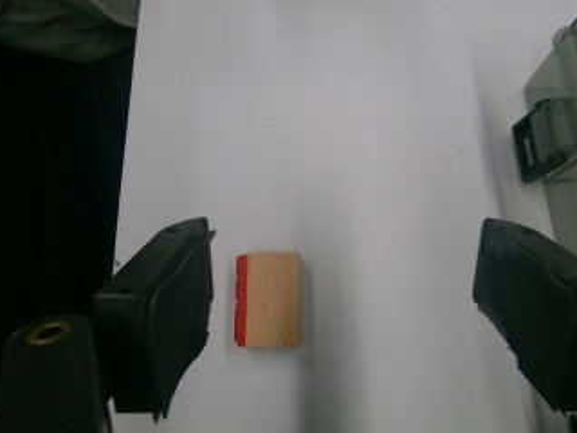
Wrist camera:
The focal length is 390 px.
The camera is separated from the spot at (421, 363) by 15 cm.
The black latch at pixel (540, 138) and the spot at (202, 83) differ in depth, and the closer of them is the black latch at pixel (540, 138).
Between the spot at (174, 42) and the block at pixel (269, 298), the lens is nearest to the block at pixel (269, 298).
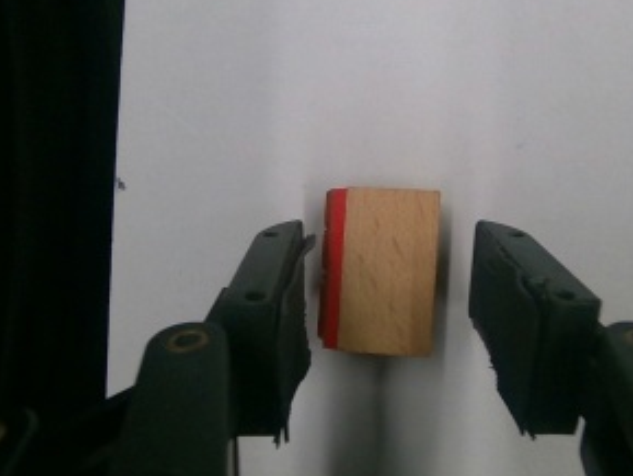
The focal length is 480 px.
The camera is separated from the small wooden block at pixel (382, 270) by 10 cm.
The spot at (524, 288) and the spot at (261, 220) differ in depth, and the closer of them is the spot at (524, 288).
